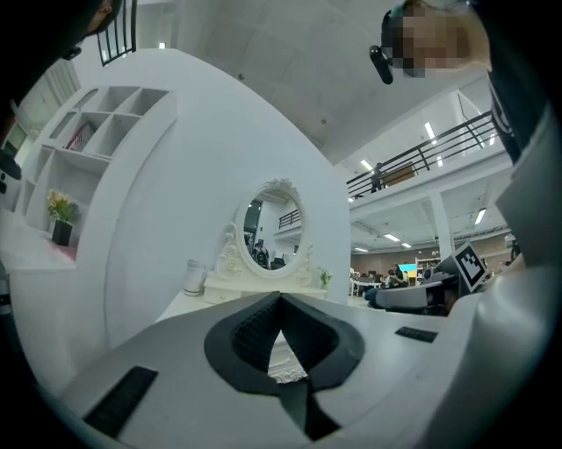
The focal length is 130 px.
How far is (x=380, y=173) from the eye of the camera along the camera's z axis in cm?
336.1

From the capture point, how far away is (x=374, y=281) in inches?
212.79

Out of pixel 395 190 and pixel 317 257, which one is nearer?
pixel 317 257

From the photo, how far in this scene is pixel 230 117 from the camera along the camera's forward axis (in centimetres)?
97.4

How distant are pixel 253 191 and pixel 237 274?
0.534m

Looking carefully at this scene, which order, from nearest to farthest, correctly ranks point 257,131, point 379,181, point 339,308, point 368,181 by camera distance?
point 339,308
point 257,131
point 379,181
point 368,181

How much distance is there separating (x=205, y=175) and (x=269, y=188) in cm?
44.5

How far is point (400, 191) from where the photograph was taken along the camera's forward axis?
243.7 centimetres

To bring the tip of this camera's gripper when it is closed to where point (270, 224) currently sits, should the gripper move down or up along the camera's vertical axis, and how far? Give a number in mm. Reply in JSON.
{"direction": "up", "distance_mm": 50}

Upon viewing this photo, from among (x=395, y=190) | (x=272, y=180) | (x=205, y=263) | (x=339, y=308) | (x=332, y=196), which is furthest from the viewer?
(x=395, y=190)

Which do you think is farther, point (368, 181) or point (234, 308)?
point (368, 181)

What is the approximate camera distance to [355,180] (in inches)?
168.86

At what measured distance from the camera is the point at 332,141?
4763 mm

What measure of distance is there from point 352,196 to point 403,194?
1845mm

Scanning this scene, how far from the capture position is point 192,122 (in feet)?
2.617

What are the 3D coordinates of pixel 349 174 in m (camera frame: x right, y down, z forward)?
(3.199, -2.309, 5.538)

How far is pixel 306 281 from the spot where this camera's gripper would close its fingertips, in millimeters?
877

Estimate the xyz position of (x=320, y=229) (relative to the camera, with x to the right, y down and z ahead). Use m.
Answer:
(0.355, 0.052, 1.149)

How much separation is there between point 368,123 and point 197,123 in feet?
17.560

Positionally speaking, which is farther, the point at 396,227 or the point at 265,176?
the point at 396,227

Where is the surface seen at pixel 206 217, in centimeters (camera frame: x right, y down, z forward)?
(-45.2, -4.0, 74.3)

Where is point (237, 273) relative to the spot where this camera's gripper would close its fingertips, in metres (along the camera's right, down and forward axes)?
(-0.256, 0.231, 0.597)

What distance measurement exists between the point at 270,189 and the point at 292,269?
1.914ft

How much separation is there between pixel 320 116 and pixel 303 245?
16.902 ft

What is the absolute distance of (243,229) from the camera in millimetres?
769

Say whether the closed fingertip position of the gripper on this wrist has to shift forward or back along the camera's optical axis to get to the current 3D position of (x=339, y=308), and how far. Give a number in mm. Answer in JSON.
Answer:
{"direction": "back", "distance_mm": 37}

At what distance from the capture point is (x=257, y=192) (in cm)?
87.0
